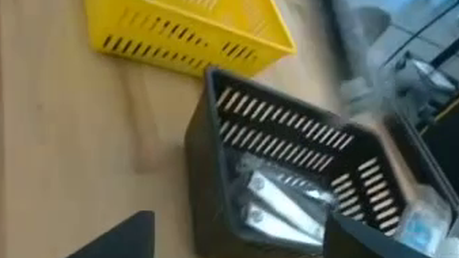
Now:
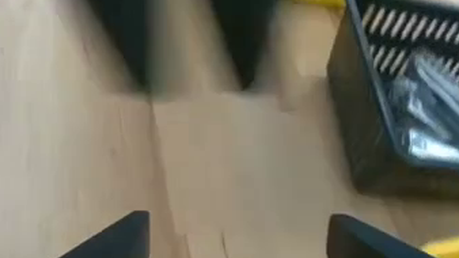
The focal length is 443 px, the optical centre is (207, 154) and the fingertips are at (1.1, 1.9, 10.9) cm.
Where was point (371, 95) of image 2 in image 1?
[216, 172]
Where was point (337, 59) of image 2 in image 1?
[194, 130]
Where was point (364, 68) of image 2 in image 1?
[213, 145]
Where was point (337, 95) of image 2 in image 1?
[190, 164]
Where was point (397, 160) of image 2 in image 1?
[232, 234]
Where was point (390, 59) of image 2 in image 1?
[240, 135]
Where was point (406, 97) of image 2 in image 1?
[251, 173]
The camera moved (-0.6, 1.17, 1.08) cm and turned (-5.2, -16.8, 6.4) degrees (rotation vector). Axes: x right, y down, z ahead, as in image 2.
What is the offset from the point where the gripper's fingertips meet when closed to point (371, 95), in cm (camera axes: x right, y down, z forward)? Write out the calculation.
In image 1: (216, 172)
Lens distortion: small
Corrected for the turn = (216, 172) rotated by (5.2, 16.8, -6.4) degrees = (350, 123)
Shift in y = 123 − 95 = 28 px
Pixels from centre = 123 − 154 = -31 px
Depth = (focal length × move down − pixels from centre × move ahead) / shift = (443 × 1.17 − (-31) × 1.08) / 28 = (518.31 − (-33.48)) / 28 = 551.79 / 28 = 19.7 cm
Right of the camera = (x − centre x) × depth / focal length = (371 − 207) × 19.7 / 443 = 7.3 cm
Down from the camera = (y − centre y) × depth / focal length = (95 − 154) × 19.7 / 443 = -2.6 cm
Offset = (right, down, depth) − fingertips = (7.3, -2.6, 19.7) − (1.1, 1.9, 10.9) = (6.2, -4.5, 8.8) cm
Would closing now pinch that exact spot? no
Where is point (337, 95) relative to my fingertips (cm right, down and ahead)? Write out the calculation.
In image 1: (190, 164)
Lens distortion: small
Corrected for the turn = (190, 164) rotated by (5.2, 16.8, -6.4) degrees = (321, 118)
Shift in y = 118 − 95 = 23 px
Pixels from centre = 118 − 154 = -36 px
Depth = (focal length × move down − pixels from centre × move ahead) / shift = (443 × 1.17 − (-36) × 1.08) / 23 = (518.31 − (-38.88)) / 23 = 557.19 / 23 = 24.2 cm
Right of the camera = (x − centre x) × depth / focal length = (337 − 207) × 24.2 / 443 = 7.1 cm
Down from the camera = (y − centre y) × depth / focal length = (95 − 154) × 24.2 / 443 = -3.2 cm
Offset = (right, down, depth) − fingertips = (7.1, -3.2, 24.2) − (1.1, 1.9, 10.9) = (6.0, -5.1, 13.3) cm
Would closing now pinch that exact spot? no
